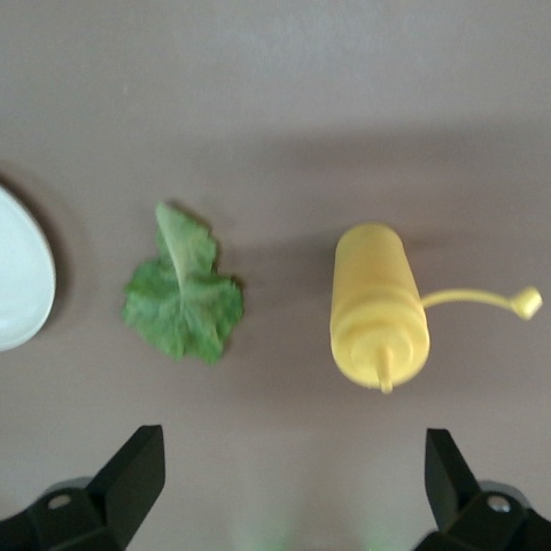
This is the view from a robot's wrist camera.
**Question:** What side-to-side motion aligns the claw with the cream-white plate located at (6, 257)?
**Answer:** Left by 307mm

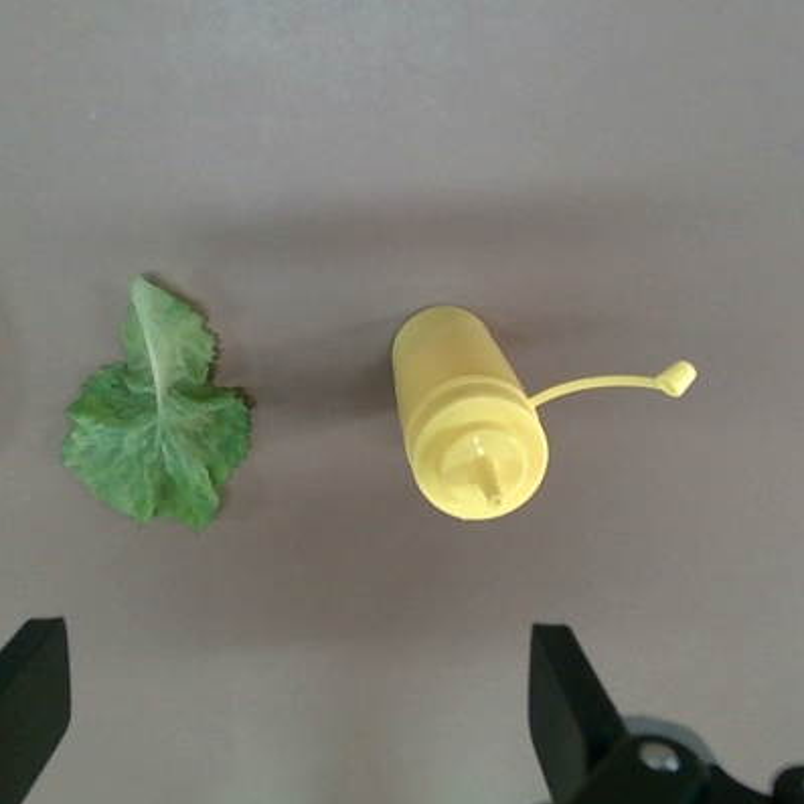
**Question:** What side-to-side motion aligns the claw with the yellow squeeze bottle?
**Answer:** Right by 62mm

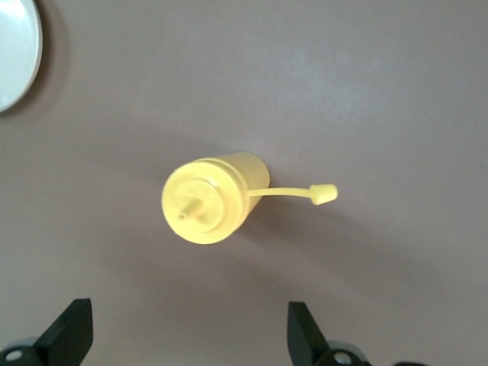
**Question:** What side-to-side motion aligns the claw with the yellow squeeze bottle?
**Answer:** Right by 8mm

